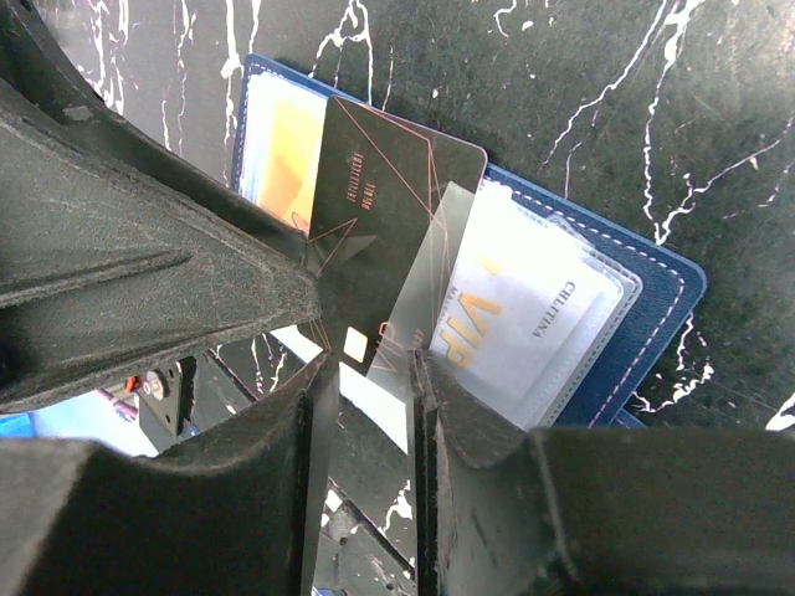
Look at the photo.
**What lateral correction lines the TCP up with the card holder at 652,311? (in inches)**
Compared with the fingertips, the card holder at 652,311 sits off to the side by 2.6 inches right.

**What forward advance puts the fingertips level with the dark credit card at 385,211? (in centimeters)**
The forward distance from the fingertips along the gripper's axis to the dark credit card at 385,211 is 3.0 centimeters.

